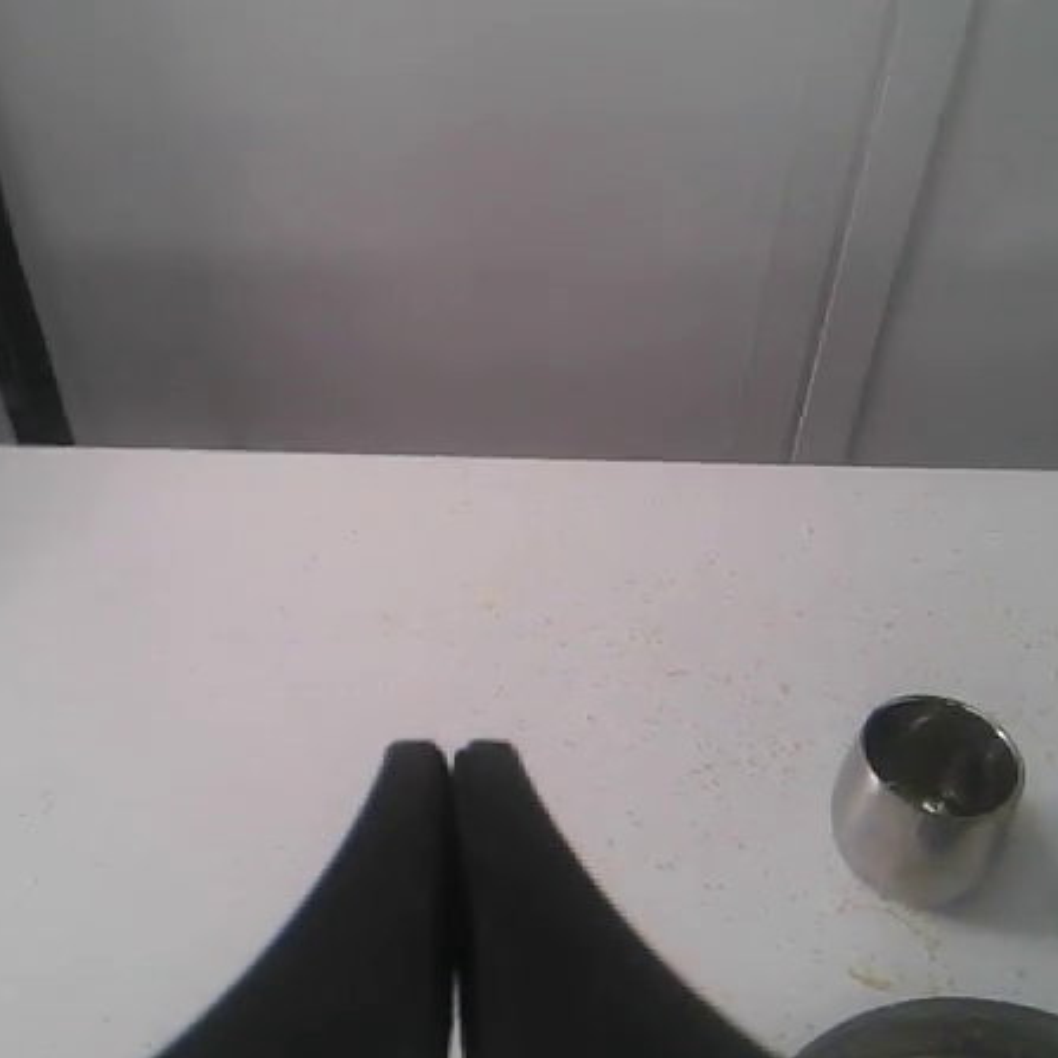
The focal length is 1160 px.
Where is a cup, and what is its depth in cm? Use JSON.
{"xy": [933, 775], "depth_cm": 53.4}
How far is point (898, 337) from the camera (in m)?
1.134
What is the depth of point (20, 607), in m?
0.706
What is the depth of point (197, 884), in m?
0.555
